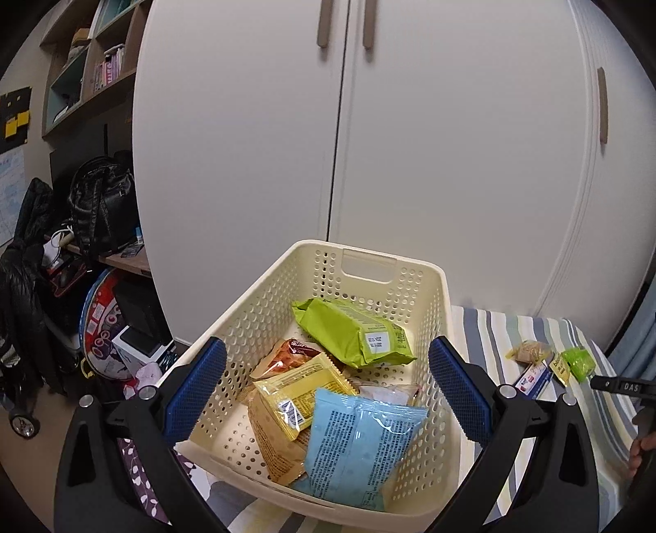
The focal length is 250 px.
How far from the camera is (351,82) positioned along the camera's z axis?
274mm

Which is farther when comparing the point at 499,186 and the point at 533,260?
the point at 533,260

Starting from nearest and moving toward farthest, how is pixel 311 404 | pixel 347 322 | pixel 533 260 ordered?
pixel 311 404
pixel 347 322
pixel 533 260

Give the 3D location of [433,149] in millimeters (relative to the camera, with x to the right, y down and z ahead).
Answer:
(149, -164, 296)

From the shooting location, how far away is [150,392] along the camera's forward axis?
2.40 inches

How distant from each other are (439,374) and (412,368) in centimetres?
20.1

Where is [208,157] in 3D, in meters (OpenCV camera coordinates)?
(-0.198, -0.190, 0.365)

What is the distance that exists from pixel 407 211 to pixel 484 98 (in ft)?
0.71

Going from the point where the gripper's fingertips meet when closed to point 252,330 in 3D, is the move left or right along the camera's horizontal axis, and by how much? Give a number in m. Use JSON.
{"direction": "left", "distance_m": 0.069}

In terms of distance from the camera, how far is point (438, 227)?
0.35 metres

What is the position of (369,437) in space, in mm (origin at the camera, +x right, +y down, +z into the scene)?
(31, 117, 146)

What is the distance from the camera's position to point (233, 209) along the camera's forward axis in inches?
15.87

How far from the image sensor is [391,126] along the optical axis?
0.966ft

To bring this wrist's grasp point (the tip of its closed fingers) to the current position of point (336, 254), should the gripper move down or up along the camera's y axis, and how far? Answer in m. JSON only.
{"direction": "up", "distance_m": 0.054}

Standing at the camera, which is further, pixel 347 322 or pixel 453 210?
pixel 453 210

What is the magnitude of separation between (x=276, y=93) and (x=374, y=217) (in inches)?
9.41

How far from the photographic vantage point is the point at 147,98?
319 millimetres

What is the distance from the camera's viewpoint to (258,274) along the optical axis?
1.497ft

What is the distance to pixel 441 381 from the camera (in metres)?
0.09

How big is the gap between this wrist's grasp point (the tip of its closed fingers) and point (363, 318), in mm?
121

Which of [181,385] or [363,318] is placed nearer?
[181,385]

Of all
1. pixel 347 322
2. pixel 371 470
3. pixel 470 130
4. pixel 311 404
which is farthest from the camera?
pixel 470 130

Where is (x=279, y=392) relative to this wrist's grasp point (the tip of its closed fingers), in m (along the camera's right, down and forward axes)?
(-0.035, 0.060, 0.045)

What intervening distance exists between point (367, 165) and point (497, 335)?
0.34 m

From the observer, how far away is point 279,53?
0.868 ft

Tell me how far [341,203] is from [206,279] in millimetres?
328

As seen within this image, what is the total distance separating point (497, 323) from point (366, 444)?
34.9cm
